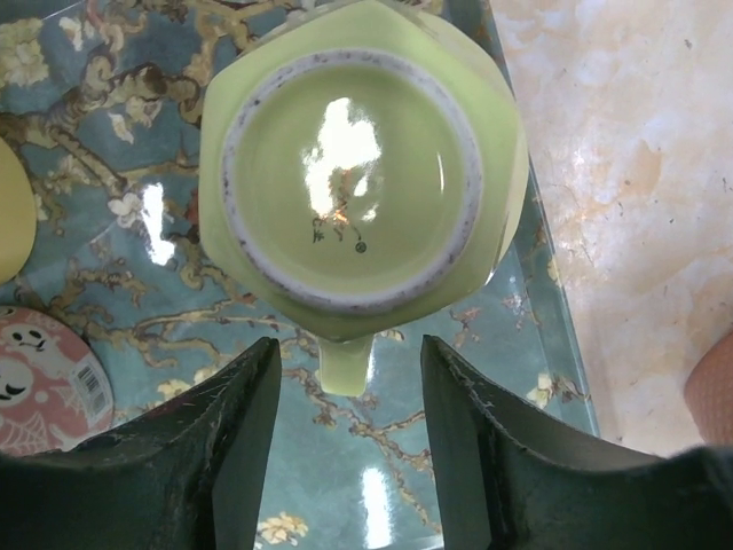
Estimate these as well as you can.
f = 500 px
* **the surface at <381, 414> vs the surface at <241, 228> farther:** the surface at <381, 414>
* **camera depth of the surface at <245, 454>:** 101 mm
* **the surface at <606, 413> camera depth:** 223 mm
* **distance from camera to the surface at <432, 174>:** 88 mm
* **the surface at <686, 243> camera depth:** 200 mm
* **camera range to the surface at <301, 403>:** 228 mm
